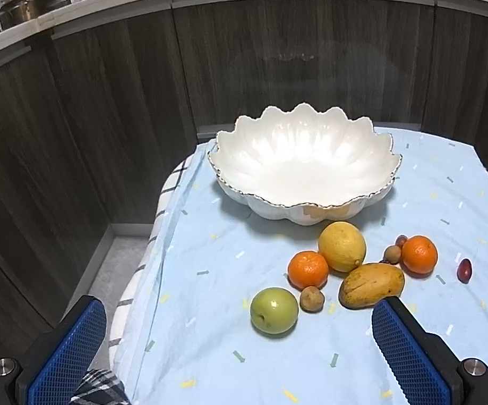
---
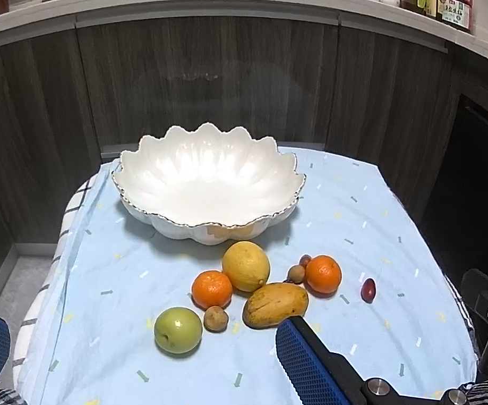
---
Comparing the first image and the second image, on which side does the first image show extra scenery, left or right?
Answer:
left
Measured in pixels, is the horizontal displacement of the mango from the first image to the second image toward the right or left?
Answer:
left
